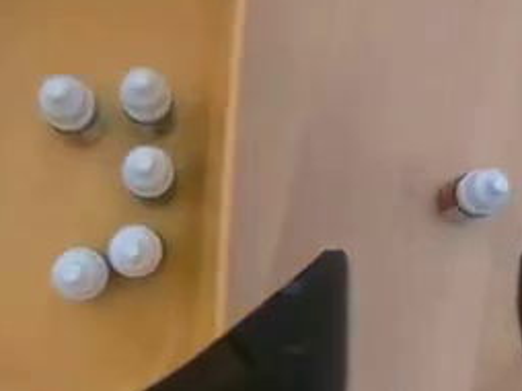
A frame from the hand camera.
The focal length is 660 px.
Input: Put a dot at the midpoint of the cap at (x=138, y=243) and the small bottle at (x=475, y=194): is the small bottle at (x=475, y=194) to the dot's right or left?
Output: right
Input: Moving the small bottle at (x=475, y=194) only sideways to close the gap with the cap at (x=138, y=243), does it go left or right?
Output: left
